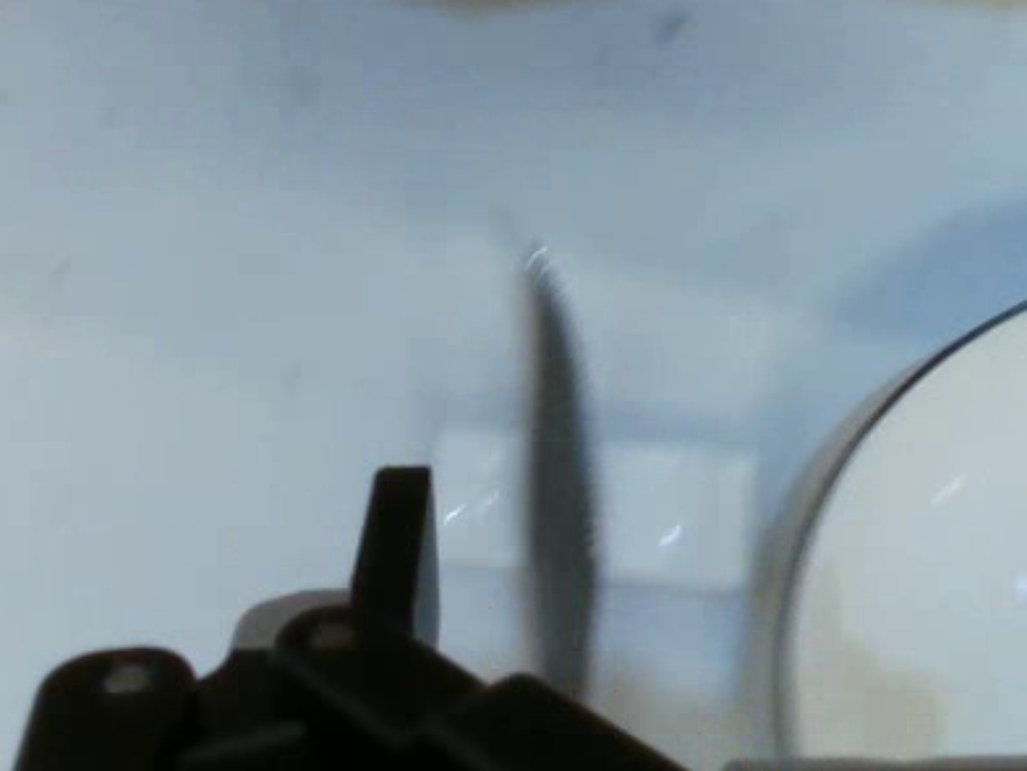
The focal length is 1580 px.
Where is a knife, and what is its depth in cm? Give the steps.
Pixel: (557, 495)
Edges: (525, 475), (593, 475)
Apparent size = 593 - 525 = 68 px
Real size ≈ 1.5 cm
Distance = focal length · real size / apparent size = 1580 · 1.5 / 68 = 34.9 cm
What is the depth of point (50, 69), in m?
0.42
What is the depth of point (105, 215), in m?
0.41
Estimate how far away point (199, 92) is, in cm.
40.7
